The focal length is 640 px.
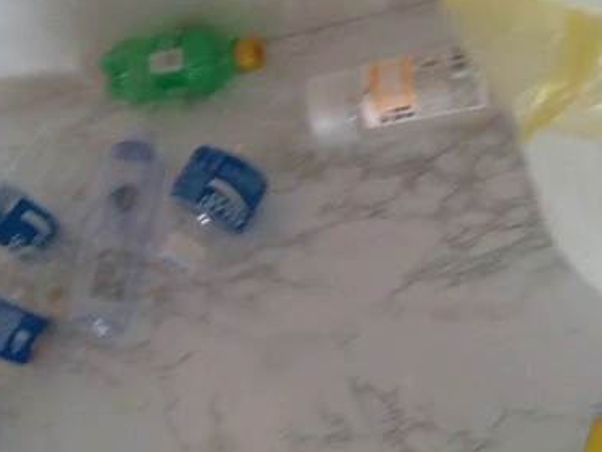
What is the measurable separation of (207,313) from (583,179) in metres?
0.294

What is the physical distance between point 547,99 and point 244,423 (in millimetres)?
304

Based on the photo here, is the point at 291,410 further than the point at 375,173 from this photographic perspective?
No

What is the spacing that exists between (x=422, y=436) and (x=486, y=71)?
237 millimetres

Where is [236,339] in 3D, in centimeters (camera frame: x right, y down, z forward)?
(-4.7, 8.2, 46.0)

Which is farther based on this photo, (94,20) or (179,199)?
(94,20)

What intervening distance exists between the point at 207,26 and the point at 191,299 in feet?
0.864

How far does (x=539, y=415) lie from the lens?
36.8 centimetres

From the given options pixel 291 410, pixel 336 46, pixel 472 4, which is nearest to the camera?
pixel 472 4

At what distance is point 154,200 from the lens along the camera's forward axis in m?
0.549

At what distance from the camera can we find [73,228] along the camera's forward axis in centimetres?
57.6

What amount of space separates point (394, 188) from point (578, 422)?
0.196 m

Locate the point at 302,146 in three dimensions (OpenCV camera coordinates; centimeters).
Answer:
(0.1, -6.6, 52.5)

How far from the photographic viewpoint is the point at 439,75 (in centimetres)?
43.8

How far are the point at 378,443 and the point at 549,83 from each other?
26.0cm

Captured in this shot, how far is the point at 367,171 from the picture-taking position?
48.9cm

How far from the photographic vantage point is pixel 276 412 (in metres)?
0.424

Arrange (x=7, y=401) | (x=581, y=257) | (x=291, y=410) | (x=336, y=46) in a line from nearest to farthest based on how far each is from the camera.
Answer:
(x=581, y=257) < (x=291, y=410) < (x=7, y=401) < (x=336, y=46)

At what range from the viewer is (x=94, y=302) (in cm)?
46.3

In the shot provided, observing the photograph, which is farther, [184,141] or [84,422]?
[184,141]

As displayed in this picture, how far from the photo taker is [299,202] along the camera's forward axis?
1.638 feet

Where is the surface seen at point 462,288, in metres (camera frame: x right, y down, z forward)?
(0.104, 0.040, 0.419)

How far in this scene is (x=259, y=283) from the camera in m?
0.476
